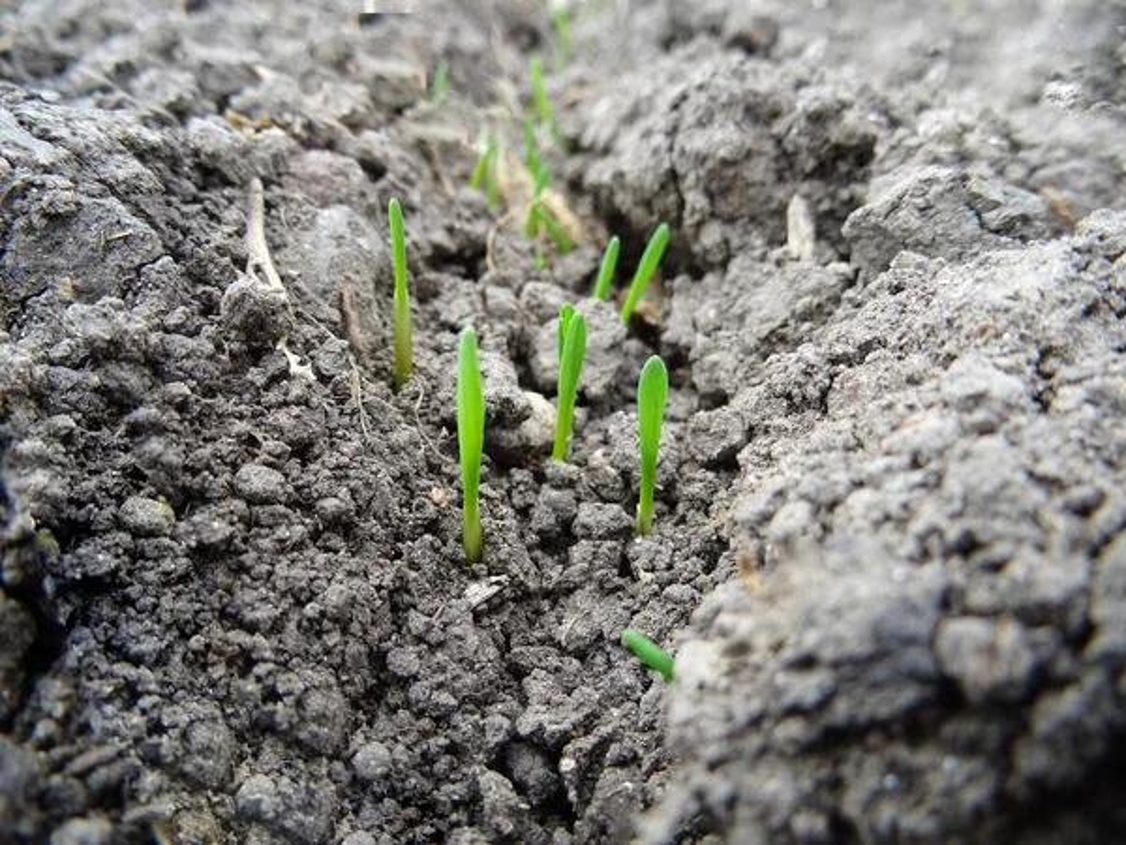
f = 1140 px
[request] Estimate the physical length of the young sprout located at (470, 440) from the picture.
[A] 1.3 inches
[B] 2.8 inches
[C] 0.3 inches
[D] 0.6 inches
[reply] A
[request] So how long's the dry plant stem located at (259, 239)?
[A] 0.7 inches
[B] 3.5 inches
[C] 1.6 inches
[reply] A
[request] How far is the young sprout located at (470, 440) from where the picture was taken?
[A] 6.4 inches
[B] 13.1 inches
[C] 27.0 inches
[D] 55.4 inches
[reply] A
[request] Work out how far the dry plant stem located at (259, 239) is from the camera's viewpoint.
[A] 7.4 inches
[B] 12.2 inches
[reply] A
